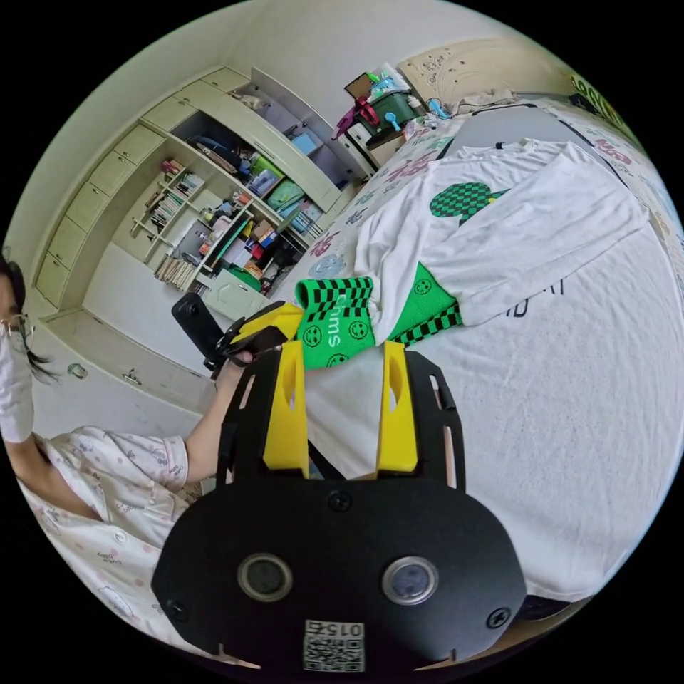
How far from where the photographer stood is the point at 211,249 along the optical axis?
3191 mm

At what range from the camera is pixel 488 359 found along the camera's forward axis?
0.966 ft

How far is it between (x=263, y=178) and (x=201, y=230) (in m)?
1.787

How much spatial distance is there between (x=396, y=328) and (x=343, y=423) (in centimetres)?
24.8

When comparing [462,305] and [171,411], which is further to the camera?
[171,411]

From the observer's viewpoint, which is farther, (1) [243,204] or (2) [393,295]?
(1) [243,204]

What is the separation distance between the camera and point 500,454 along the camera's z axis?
0.714ft

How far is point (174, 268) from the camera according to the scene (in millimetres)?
2902

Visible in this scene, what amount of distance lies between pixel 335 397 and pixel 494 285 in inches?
17.35

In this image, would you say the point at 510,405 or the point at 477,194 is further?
the point at 477,194

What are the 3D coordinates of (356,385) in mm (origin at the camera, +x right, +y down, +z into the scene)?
(34, 87, 471)

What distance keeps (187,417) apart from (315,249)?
3.842m

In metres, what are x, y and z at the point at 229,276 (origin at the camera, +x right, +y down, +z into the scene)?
(-2.332, -1.502, 3.628)

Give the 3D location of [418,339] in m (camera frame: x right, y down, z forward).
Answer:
(0.158, -0.020, 0.398)

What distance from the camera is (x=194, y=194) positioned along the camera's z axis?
309.5 centimetres

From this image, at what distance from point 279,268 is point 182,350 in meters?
3.339

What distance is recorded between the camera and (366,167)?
10.076ft

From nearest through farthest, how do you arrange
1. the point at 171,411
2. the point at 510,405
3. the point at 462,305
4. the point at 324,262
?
the point at 510,405 < the point at 462,305 < the point at 324,262 < the point at 171,411

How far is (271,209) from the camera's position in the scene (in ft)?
11.445

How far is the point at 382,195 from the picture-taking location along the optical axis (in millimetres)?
1006

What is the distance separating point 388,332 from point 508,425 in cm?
29.4

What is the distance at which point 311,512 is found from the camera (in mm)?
81

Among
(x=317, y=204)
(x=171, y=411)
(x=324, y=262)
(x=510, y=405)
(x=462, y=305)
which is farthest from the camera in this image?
(x=317, y=204)
